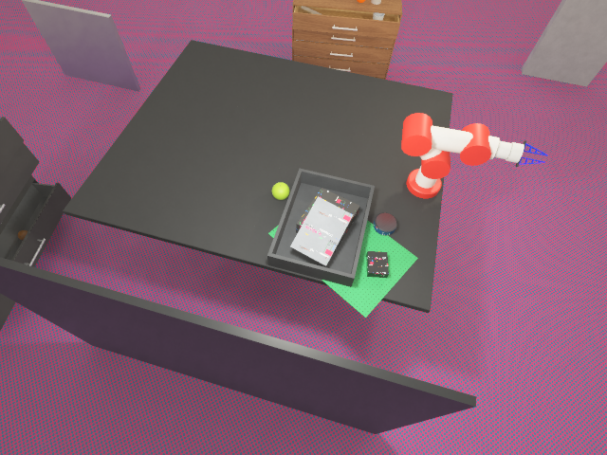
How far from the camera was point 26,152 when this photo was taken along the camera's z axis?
5.790 ft

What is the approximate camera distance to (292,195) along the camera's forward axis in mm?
1402

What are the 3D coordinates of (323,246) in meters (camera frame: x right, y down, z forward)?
(0.070, 0.067, 1.289)

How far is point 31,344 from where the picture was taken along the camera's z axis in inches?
72.52

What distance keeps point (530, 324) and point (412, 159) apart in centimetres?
114.0

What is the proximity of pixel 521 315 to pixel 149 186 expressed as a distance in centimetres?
194.8

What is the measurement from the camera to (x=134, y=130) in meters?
1.655

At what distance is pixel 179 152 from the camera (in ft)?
5.240

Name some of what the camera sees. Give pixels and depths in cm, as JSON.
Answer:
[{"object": "can", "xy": [385, 224], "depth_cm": 139.7}, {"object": "box", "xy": [377, 264], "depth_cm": 131.3}, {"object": "book", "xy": [321, 231], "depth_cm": 130.0}]

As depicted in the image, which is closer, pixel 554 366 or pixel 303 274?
pixel 303 274

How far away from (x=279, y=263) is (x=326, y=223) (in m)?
0.214

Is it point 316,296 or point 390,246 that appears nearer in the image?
point 390,246

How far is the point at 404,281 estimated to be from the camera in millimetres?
1319

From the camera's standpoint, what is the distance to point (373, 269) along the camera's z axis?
1.303 metres

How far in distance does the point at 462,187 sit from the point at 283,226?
1.571 meters

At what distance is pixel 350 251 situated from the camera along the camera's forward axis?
1368 mm

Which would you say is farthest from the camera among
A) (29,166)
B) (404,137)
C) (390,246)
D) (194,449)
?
(29,166)

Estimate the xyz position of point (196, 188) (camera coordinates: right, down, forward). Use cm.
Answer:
(-42.6, -15.7, 150.1)
